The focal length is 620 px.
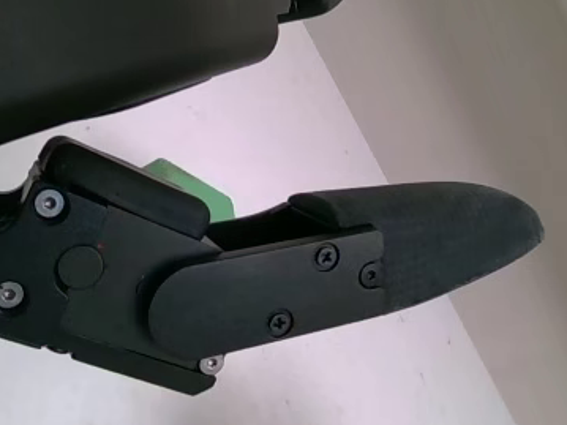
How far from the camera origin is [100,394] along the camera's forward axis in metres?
0.22

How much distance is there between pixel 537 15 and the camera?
1.831 feet

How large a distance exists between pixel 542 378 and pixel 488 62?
329 millimetres

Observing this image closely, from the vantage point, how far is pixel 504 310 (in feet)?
2.15

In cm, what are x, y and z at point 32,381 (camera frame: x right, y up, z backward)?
(-8.2, -5.5, -19.6)

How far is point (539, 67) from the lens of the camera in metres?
0.57

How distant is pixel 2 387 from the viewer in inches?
7.32

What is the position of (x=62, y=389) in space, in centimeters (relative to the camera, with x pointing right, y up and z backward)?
(-7.5, -6.0, -20.5)

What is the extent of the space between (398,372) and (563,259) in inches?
10.50

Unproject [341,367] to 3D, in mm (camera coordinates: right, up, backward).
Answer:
(34, -93, -381)

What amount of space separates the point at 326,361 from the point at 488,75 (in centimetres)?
35.0

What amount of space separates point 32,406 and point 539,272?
55.4 cm

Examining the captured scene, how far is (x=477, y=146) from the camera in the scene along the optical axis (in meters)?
0.62

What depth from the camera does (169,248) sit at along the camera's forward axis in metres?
0.08

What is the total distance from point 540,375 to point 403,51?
36.1cm

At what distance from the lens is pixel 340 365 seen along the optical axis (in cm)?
38.0

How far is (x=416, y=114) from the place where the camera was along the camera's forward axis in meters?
0.62
